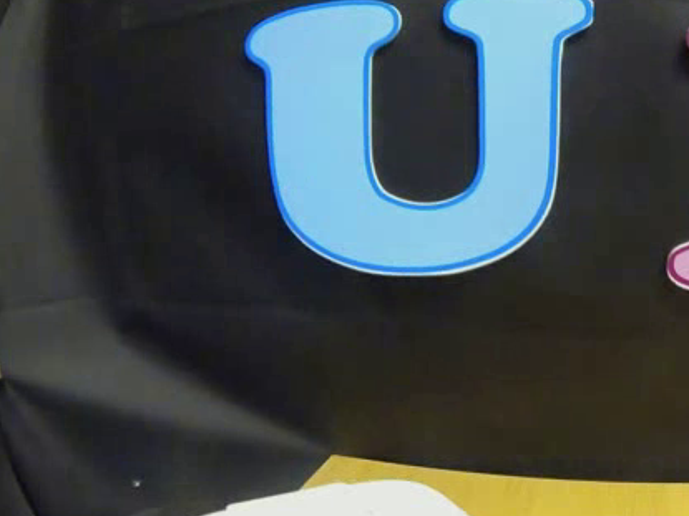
Which is at less depth: pixel column 517, row 70 or pixel column 279, row 384? Reply in plain English.

Pixel column 517, row 70, it seems.

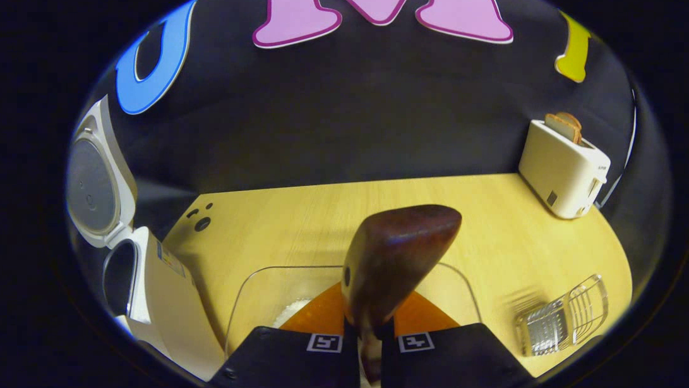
Which is at less depth: the wooden table at pixel column 310, row 220 or the dark wooden spoon at pixel column 398, row 255? Reply in plain English.

The dark wooden spoon, it seems.

